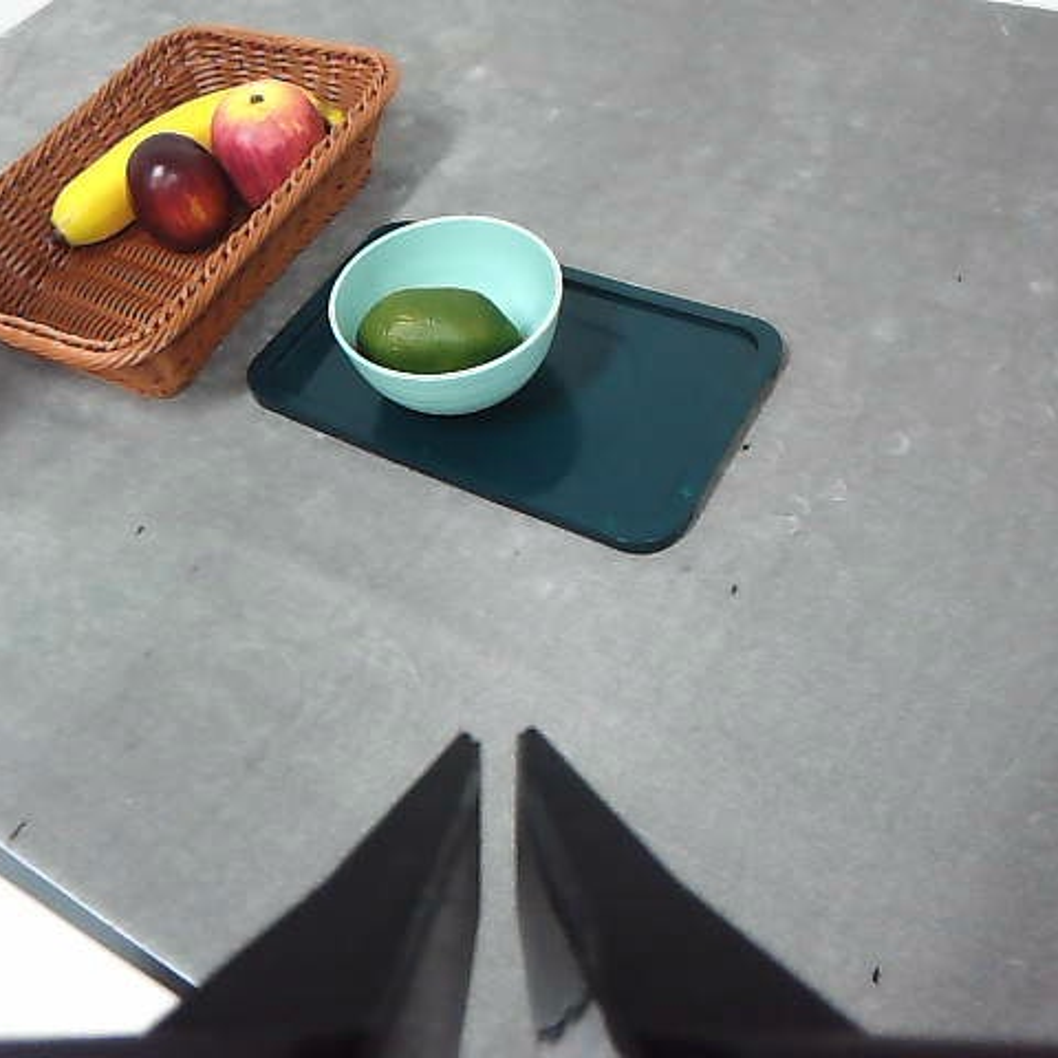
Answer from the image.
What's the red-orange fruit at [267, 137]'s width? Roughly is fine.
Answer:
3 inches
What's the teal bowl's width? Roughly is fine.
Answer:
5 inches
From this vantage point, how far off is the dark maroon fruit at [175, 186]? Roughly is fine.
Answer:
23 inches
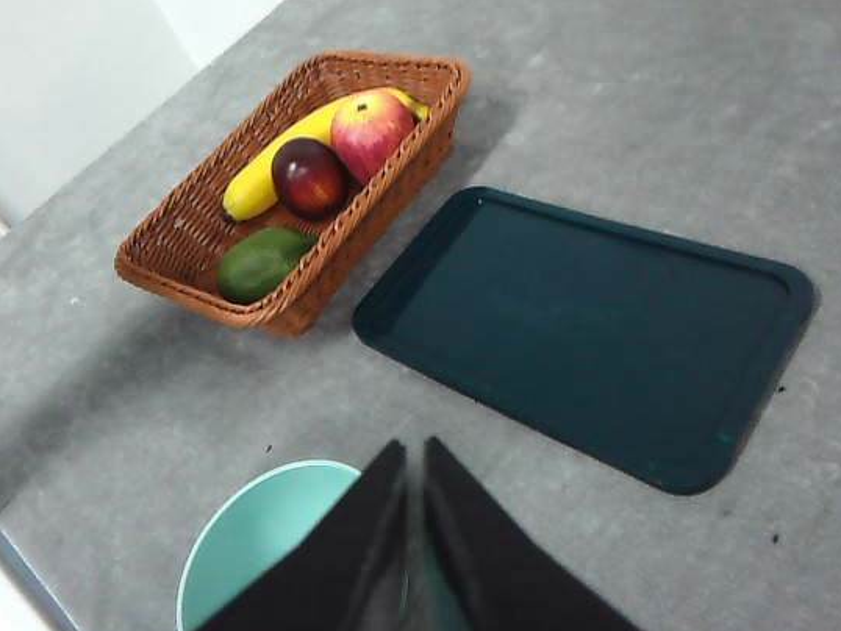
What's the red apple's width? Roughly is fine.
Answer:
3 inches
From this vantage point, how far off is the wicker basket? Roughly is fine.
Answer:
23 inches
